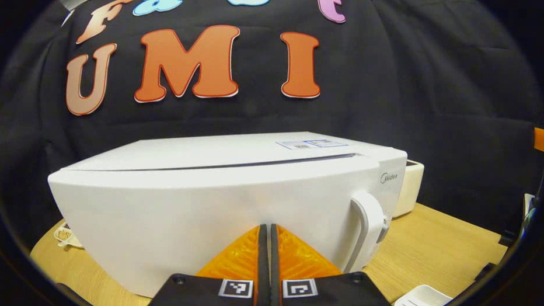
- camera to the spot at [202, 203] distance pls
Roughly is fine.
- 13 centimeters
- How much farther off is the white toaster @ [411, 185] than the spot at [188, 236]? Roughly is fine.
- 24 centimeters
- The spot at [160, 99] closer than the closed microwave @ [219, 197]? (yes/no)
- No
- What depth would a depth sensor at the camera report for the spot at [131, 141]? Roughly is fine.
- 52 centimeters
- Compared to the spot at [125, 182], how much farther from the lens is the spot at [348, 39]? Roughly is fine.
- 53 centimeters
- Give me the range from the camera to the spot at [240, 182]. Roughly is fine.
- 14 centimeters
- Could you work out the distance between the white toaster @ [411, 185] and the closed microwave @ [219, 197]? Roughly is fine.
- 47 centimeters
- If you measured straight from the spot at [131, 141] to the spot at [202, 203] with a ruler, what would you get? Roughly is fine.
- 59 centimeters
